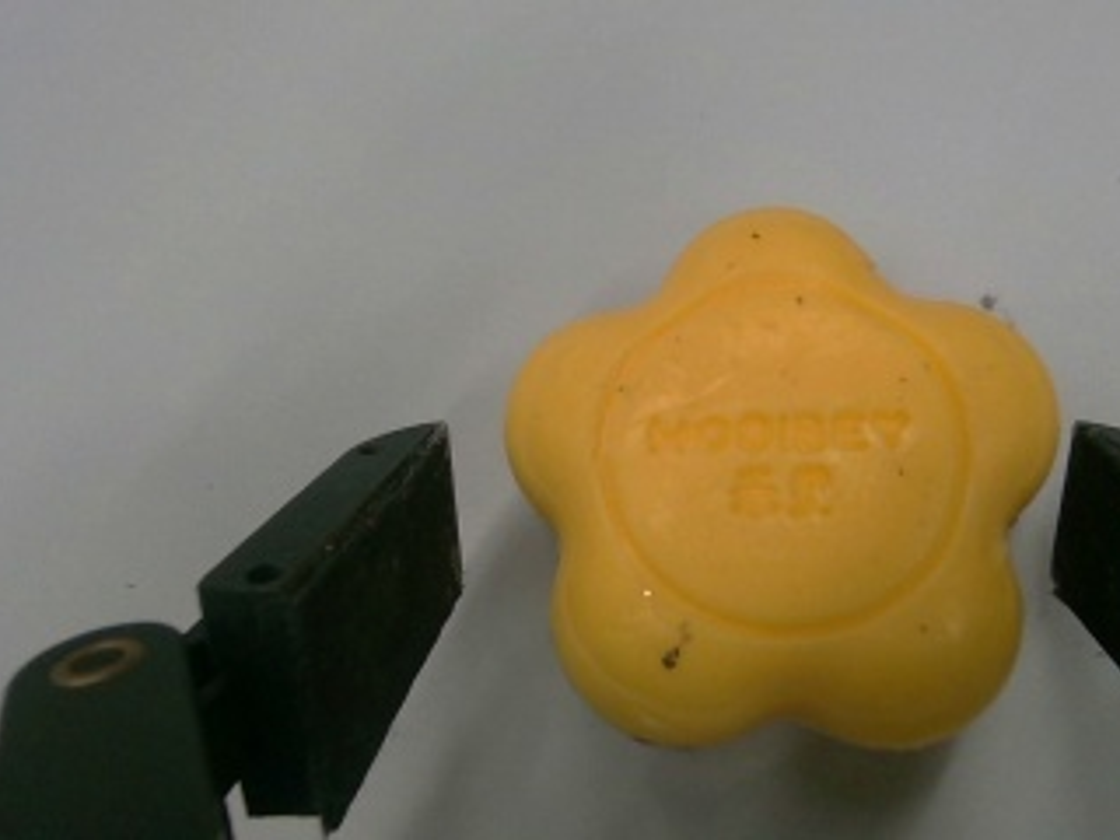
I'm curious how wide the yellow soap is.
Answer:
2.3 inches
